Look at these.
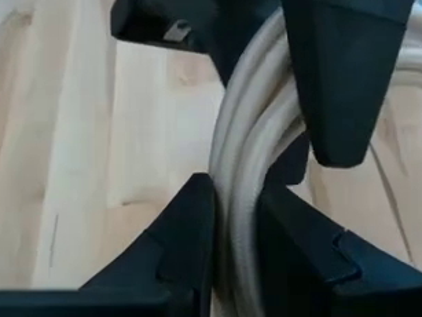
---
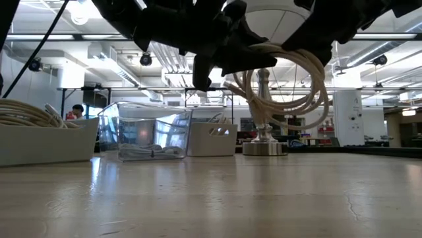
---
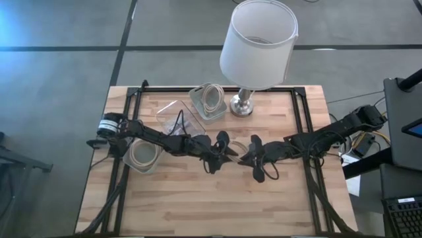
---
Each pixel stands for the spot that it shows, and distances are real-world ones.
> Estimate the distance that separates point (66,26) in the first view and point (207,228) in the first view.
Straight line: 38.2 cm.
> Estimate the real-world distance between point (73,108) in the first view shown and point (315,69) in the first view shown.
That's roughly 29.6 cm.
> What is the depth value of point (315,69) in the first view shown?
Approximately 8.5 cm.
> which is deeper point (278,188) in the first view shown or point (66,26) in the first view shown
The farther one is point (66,26) in the first view shown.
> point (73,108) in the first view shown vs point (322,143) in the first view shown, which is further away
Point (73,108) in the first view shown is the more distant one.
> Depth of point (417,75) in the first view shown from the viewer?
I'd say 9.5 cm.
